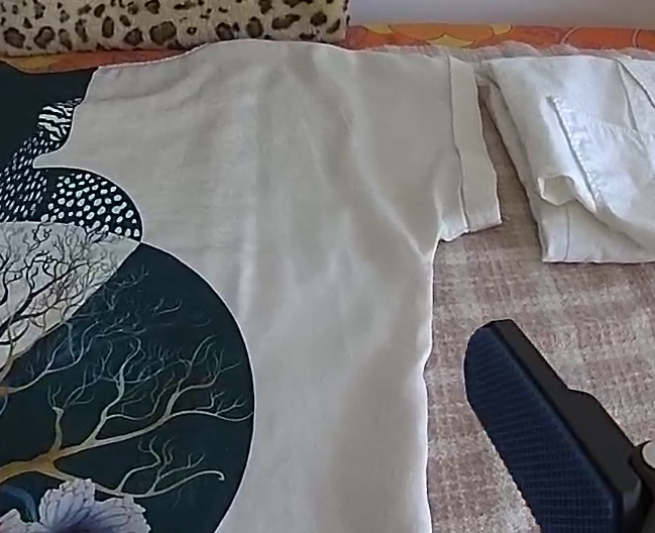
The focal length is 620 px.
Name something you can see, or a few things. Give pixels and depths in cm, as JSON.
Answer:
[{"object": "T-shirt", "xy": [280, 276], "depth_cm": 32.9}]

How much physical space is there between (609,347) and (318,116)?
265mm

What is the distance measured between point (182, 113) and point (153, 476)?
29.6 centimetres

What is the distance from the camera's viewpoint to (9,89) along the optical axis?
48.1cm

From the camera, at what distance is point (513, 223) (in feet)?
1.169

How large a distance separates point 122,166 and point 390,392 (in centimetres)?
24.1

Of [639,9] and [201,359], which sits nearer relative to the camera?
[201,359]

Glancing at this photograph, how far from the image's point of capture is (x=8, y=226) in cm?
35.2

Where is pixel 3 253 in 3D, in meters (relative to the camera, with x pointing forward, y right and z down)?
(0.333, -0.189, -0.002)

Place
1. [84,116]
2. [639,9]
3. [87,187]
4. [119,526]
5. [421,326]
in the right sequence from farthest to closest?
[639,9]
[84,116]
[87,187]
[421,326]
[119,526]

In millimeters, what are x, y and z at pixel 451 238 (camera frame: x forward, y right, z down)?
(349, 70, -14)

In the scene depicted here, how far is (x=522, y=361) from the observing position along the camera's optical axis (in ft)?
0.323

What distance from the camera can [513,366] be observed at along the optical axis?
9.9 cm

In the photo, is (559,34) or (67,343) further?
(559,34)

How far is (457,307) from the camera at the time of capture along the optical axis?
31.2 centimetres

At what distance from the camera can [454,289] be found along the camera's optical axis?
1.053ft

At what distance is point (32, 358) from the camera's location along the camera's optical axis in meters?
0.279

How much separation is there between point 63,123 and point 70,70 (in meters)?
0.101
